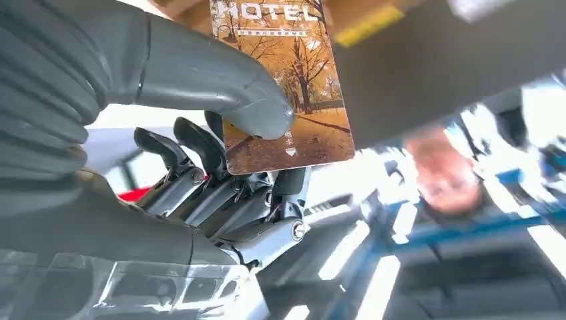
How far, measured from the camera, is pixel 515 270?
9.284ft

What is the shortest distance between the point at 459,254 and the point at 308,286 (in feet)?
6.300

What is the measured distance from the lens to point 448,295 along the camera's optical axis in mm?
3076

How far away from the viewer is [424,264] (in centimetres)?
360.3

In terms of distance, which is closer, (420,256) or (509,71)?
(509,71)

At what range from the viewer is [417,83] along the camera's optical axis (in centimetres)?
31.2

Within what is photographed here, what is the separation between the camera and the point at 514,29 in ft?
0.919

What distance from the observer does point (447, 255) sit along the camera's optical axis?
3583 millimetres

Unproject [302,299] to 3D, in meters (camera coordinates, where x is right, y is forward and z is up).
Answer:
(0.235, 3.688, -1.755)

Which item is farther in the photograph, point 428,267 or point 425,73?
point 428,267

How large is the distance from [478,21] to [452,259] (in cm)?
389.7

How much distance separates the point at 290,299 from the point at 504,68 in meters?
3.963

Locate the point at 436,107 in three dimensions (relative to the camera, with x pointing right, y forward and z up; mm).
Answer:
(161, 302, 58)

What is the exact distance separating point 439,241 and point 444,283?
75.5 centimetres

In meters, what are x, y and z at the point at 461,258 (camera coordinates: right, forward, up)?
(2.107, 3.396, -1.142)

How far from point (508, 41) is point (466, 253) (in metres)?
3.887

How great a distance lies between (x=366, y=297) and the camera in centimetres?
333.1

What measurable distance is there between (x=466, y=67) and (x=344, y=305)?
3.538 meters

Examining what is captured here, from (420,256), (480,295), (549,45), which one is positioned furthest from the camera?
(420,256)

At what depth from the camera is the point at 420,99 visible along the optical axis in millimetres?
309

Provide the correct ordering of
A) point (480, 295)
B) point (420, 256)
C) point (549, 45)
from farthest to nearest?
point (420, 256), point (480, 295), point (549, 45)

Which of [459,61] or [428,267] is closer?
[459,61]

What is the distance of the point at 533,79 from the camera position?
0.889ft
